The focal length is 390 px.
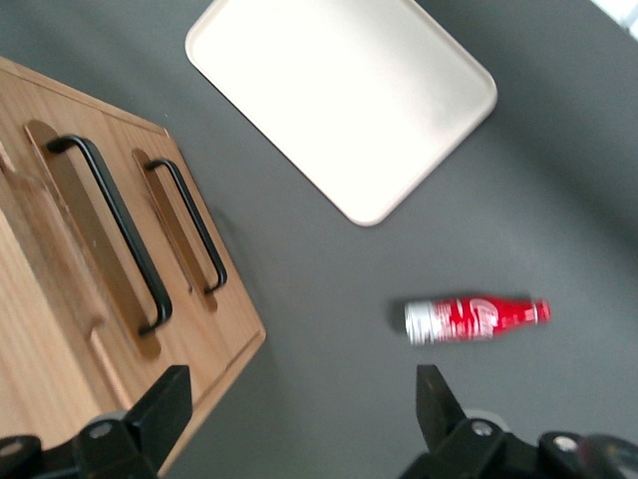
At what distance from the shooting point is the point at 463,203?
53.8cm

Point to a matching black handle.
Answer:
(201, 226)

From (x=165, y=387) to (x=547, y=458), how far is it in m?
0.108

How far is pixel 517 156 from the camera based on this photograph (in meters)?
0.526

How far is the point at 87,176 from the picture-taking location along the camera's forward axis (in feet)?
1.035

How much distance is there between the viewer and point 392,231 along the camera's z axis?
552mm

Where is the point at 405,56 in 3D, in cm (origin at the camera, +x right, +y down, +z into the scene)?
(11.3, -25.3, 52.7)

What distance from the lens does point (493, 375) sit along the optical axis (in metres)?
0.555

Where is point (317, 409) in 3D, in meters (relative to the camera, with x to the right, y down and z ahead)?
(-0.009, 0.259, 0.586)

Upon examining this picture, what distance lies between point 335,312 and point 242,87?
355mm

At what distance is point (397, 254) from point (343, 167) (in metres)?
0.148

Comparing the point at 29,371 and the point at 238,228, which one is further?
the point at 238,228

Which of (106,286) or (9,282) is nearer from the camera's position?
(9,282)

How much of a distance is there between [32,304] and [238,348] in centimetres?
26.7

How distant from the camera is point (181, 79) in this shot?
559 millimetres

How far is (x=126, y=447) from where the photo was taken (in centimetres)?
9.2

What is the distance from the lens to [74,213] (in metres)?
0.289

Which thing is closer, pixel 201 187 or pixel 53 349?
pixel 53 349
